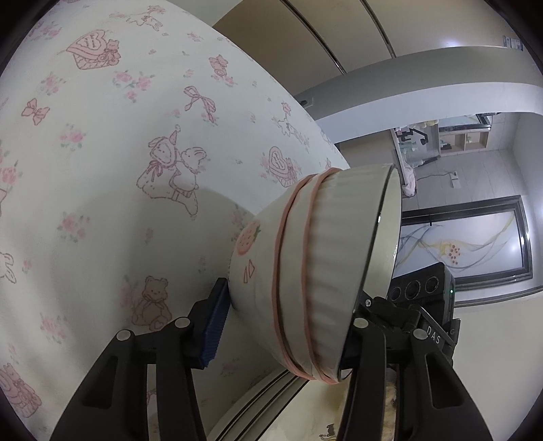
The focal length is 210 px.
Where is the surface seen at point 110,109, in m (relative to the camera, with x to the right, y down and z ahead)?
(-0.088, -0.065, 0.074)

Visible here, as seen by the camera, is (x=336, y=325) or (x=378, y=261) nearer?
(x=336, y=325)

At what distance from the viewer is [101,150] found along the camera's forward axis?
0.238 feet

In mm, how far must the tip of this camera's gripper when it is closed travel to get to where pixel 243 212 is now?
53

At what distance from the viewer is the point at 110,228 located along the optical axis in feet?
0.251

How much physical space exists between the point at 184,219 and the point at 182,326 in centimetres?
6.0

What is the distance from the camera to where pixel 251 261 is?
94 millimetres

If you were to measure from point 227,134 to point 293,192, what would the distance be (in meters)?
0.084

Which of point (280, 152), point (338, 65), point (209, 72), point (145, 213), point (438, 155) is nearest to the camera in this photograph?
point (145, 213)

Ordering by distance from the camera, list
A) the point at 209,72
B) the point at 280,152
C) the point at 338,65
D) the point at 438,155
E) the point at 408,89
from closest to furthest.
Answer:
1. the point at 209,72
2. the point at 280,152
3. the point at 338,65
4. the point at 408,89
5. the point at 438,155

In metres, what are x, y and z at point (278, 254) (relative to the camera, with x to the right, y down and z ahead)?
(0.003, 0.010, 0.081)

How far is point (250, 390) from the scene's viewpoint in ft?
0.337

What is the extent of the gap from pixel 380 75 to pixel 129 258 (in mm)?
1386

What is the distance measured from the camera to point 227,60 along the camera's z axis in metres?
0.147

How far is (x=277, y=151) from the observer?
0.189m

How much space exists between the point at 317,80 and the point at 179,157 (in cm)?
91.8

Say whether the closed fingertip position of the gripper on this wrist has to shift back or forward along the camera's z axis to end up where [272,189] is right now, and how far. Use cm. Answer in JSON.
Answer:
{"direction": "forward", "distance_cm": 4.5}

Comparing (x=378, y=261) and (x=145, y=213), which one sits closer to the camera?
(x=145, y=213)

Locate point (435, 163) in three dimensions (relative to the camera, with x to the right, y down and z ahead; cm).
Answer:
(166.4, -66.4, 155.0)

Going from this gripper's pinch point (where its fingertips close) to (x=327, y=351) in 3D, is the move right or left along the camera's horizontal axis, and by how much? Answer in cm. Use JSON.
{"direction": "right", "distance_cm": 2.1}

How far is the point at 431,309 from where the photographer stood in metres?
0.144

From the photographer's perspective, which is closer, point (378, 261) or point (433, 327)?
point (433, 327)

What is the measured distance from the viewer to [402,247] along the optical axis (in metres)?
1.694

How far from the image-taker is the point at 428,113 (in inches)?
30.45

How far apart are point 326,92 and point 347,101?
0.705 ft

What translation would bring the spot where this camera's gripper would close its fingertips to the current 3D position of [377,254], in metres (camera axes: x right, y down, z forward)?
(0.079, -0.016, 0.011)

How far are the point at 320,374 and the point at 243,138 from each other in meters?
0.164
